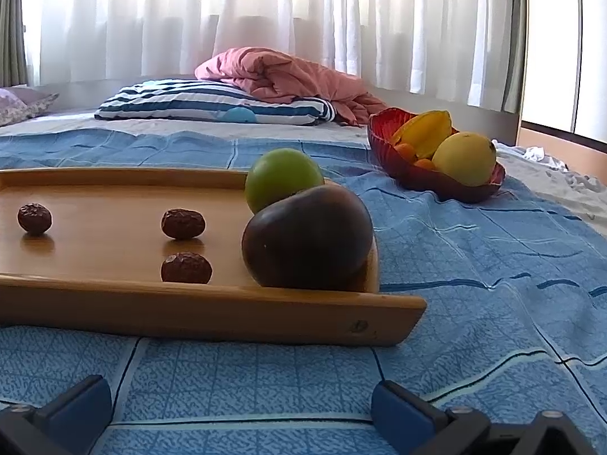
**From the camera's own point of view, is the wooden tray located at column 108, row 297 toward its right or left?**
left

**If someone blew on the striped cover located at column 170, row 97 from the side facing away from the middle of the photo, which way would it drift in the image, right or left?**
right

